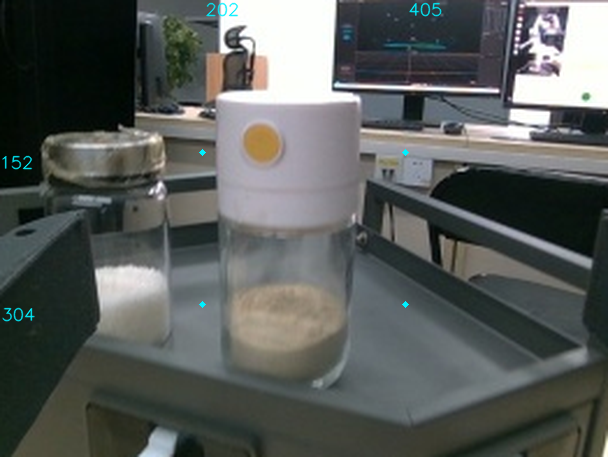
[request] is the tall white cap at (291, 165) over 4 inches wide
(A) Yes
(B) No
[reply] B
